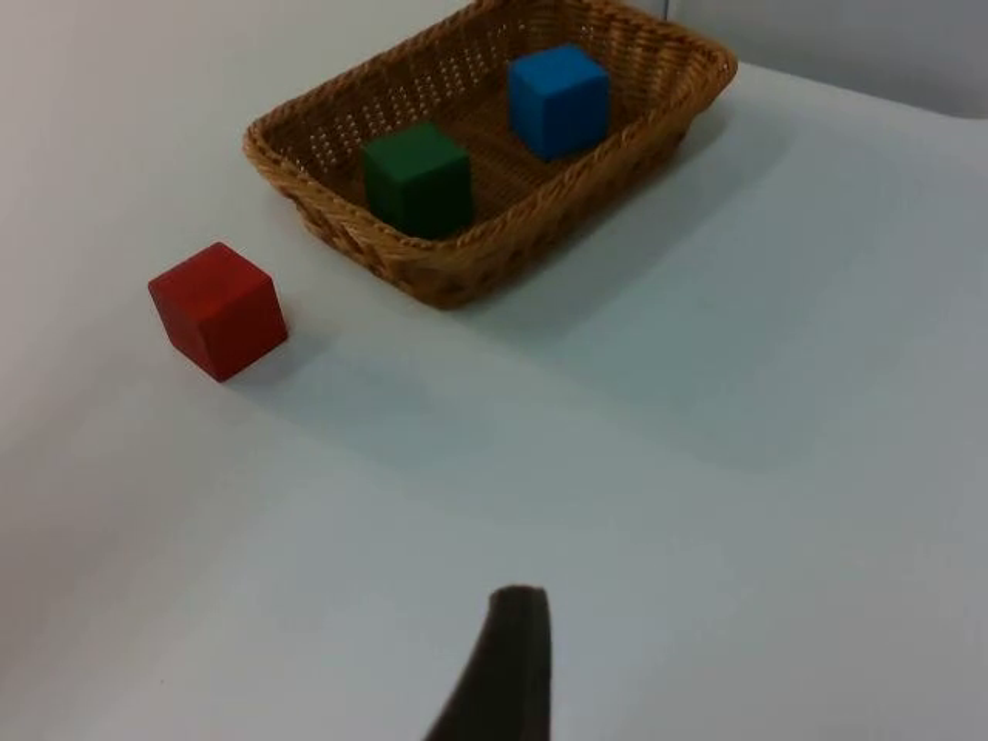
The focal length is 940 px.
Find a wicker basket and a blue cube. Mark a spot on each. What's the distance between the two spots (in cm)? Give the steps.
Wicker basket: pixel (443, 76), depth: about 67.0 cm
Blue cube: pixel (558, 85), depth: about 61.0 cm
Gap in the image plane: about 8.1 cm
Depth gap = 67.0 - 61.0 = 6.0 cm
Total distance = sqrt(gap in the image plane^2 + depth gap^2) = sqrt(8.1^2 + 6.0^2) = 10.1 cm
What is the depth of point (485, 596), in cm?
43.6
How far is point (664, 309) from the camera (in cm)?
55.9
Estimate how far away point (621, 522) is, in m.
0.461
